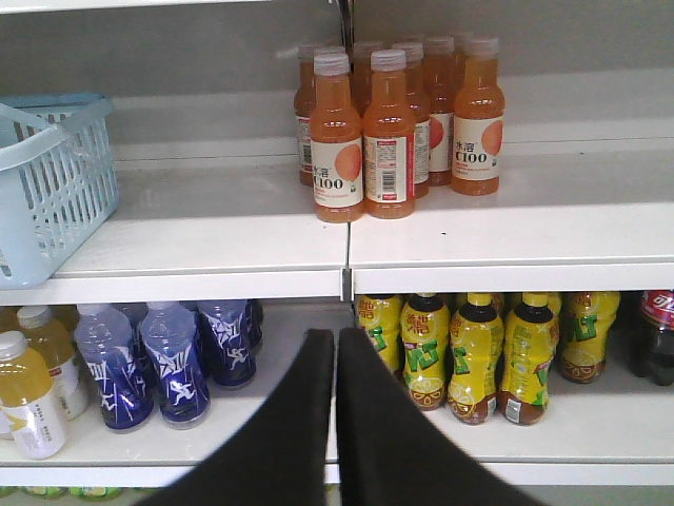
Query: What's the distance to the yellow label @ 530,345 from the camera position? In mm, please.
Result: ~665 millimetres
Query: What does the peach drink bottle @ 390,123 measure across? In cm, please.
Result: ~5.9 centimetres
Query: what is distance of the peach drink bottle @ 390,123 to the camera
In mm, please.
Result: ~605 millimetres
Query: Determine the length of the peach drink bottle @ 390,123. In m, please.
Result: ~0.198 metres
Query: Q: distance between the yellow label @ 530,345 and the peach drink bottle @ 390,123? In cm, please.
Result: ~33.1 centimetres
